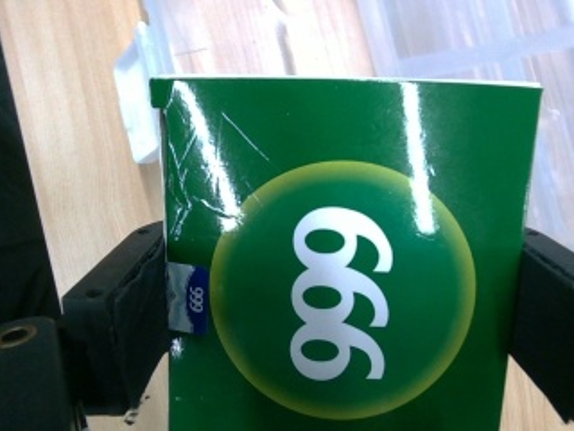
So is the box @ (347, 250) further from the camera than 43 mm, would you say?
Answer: yes
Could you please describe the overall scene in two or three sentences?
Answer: A glossy green package with white printing fills much of the view, with black gripper parts at the sides. Behind it is a light wood-look surface with some clear plastic items on it.
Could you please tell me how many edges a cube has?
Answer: A cube has 12 edges.
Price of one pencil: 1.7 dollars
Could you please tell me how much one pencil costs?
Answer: One pencil costs 1.7 dollars.
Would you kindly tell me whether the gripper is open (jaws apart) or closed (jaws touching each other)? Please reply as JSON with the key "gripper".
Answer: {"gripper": "open"}
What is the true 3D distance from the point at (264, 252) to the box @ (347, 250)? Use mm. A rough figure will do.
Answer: 17
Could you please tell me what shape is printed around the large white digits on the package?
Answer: A circle with a yellowish-green rim
